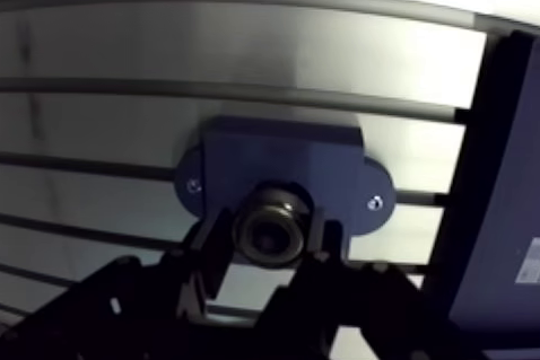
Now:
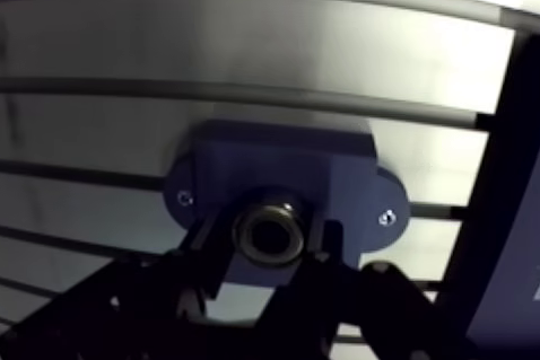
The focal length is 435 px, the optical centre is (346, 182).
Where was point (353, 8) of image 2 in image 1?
[343, 16]
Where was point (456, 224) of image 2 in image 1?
[439, 210]
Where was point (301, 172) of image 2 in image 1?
[297, 159]
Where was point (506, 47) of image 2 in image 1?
[479, 49]
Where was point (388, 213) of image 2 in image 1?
[376, 199]
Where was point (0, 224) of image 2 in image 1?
[18, 215]
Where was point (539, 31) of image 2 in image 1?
[508, 33]
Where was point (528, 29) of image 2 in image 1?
[498, 32]
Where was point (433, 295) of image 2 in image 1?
[419, 279]
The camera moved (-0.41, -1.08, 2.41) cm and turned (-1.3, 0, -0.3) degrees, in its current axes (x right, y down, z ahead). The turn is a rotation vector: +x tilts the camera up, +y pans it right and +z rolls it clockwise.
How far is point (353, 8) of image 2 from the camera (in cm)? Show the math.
In image 1: (343, 16)
Lens distortion: too large to triangulate
Estimated depth ≈ 16.6 cm
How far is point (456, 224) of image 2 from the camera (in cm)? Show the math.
In image 1: (439, 210)
Lens distortion: small
Without the rotation = (439, 210) rotated by (1.3, 0, 0.3) degrees = (439, 201)
Parallax in y = 201 − 224 = -23 px
Pixels from centre = 201 − 182 = 19 px
Depth = (focal length × move down − pixels from centre × move ahead) / parallax = (435 × (-1.08) − 19 × 2.41) / (-23) = (-469.8 − 45.79) / (-23) = -515.59 / (-23) = 22.4 cm
